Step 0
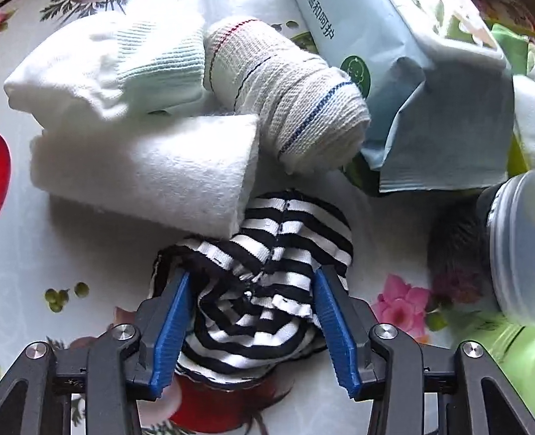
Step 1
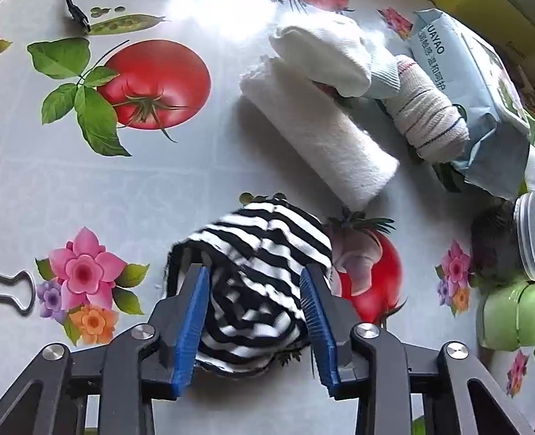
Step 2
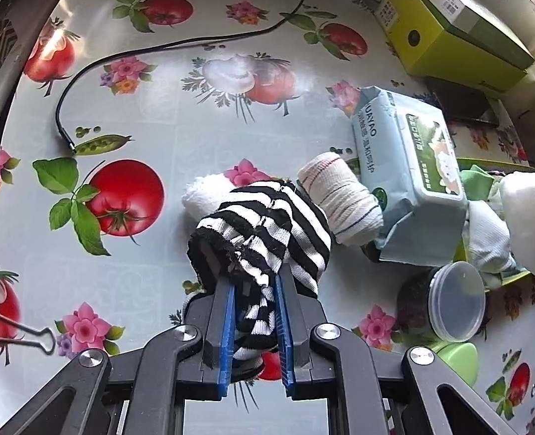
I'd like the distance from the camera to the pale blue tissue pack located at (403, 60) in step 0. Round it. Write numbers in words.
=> Ten centimetres
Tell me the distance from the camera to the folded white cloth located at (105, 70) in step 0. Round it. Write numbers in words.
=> Eight centimetres
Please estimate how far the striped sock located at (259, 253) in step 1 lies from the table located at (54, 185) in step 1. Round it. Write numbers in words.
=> Eleven centimetres
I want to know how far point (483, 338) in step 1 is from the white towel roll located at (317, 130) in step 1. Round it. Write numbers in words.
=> Twenty-two centimetres
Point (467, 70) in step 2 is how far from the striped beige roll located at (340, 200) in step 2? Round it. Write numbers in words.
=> Thirty-six centimetres
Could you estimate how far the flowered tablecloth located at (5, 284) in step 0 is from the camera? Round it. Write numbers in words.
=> Eleven centimetres
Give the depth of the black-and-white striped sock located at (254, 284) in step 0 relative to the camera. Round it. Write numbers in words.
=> Eleven centimetres
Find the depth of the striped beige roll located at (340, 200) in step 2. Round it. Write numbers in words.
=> Twenty-four centimetres
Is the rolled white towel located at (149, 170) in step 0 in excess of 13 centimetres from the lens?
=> No
